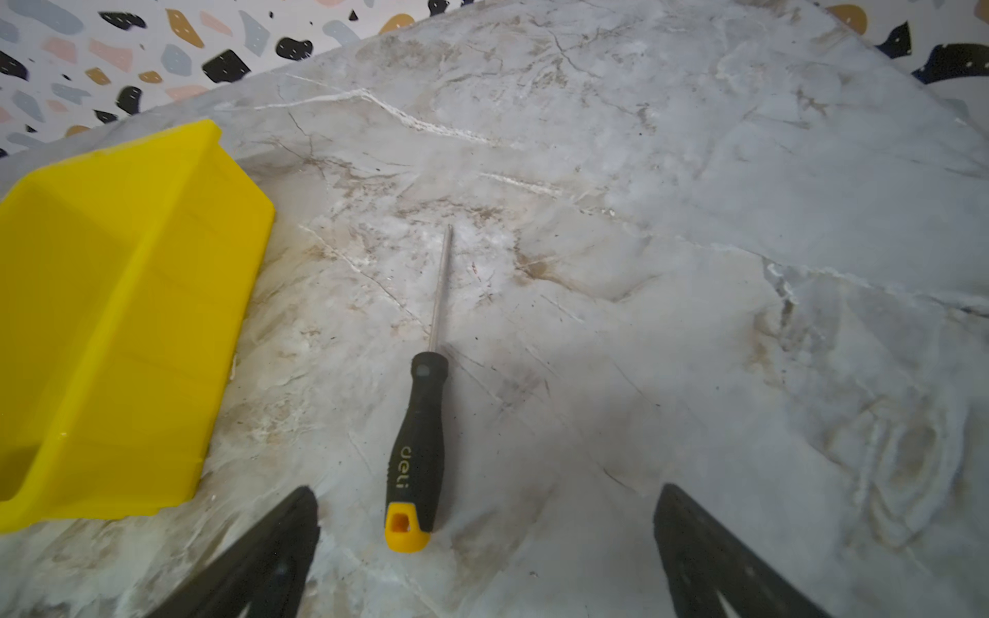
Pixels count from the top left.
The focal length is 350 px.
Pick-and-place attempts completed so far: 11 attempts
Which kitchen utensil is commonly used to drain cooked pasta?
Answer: A colander
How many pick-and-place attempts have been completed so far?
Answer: 11 attempts
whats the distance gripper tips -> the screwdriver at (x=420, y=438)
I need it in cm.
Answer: Around 8.0 cm.
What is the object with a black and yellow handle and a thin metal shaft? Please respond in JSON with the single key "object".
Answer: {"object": "screwdriver"}
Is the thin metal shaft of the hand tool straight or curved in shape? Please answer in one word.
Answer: Straight
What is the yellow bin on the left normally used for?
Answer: Storing small items
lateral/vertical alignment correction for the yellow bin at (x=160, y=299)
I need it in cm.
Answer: Left 18.2 cm; up 0.2 cm.
